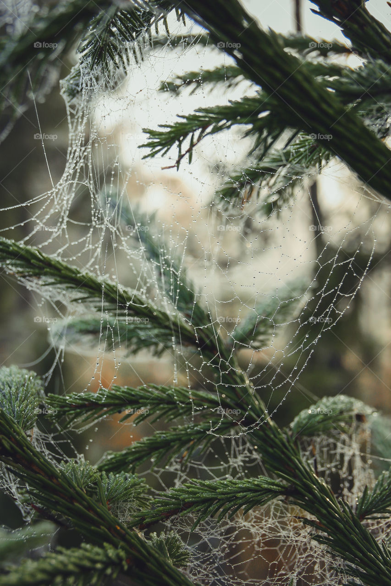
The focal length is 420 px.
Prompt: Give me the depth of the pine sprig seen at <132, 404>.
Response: 7.8 in

